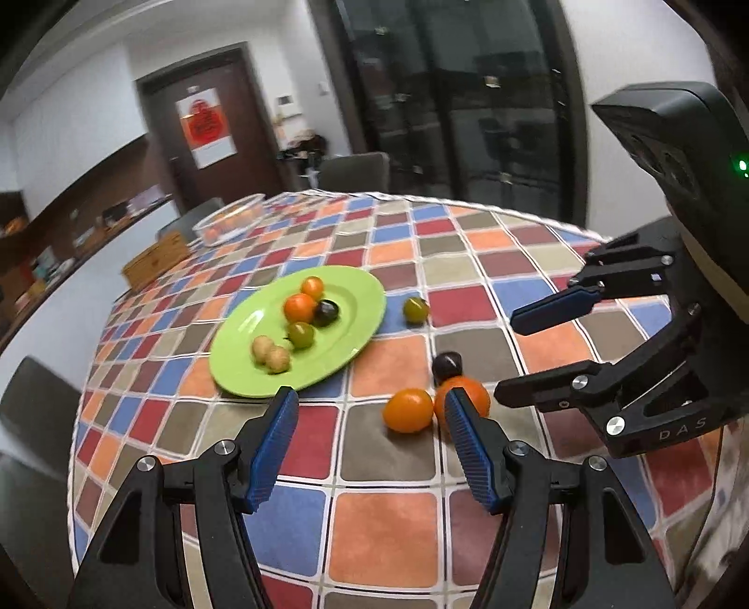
Prompt: I'm curious, is the orange fruit near <409, 411> narrower than 3 inches?
Response: yes

Prompt: On the screen, to get to the green plate near <357, 293>, which vertical direction does the orange fruit near <409, 411> need to take?
Response: up

Prompt: Does moving the white basket near <227, 223> to where the green fruit near <300, 332> is mean moving it farther from the camera or closer to the camera?
Response: closer

Prompt: In the camera view, which way is the green plate near <357, 293> from the white basket near <227, 223>: left or right?
Response: right

Prompt: Moving the white basket near <227, 223> toward the orange fruit near <409, 411>: is that a move to the left or to the right in this view?
Response: right

